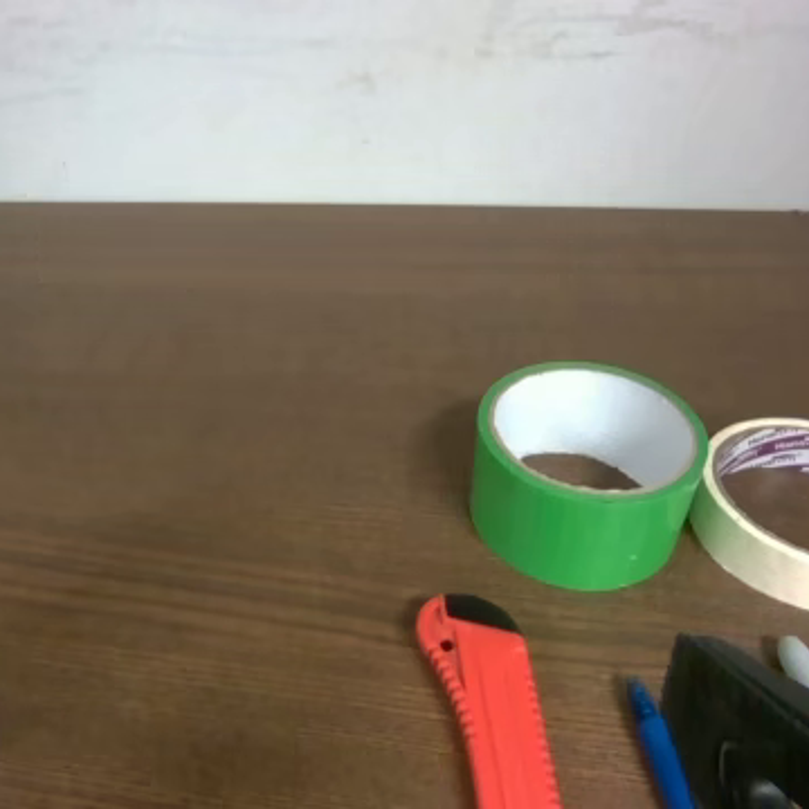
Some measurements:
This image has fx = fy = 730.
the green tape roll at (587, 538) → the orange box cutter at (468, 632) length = 5.8 cm
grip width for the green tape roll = 8.0 cm
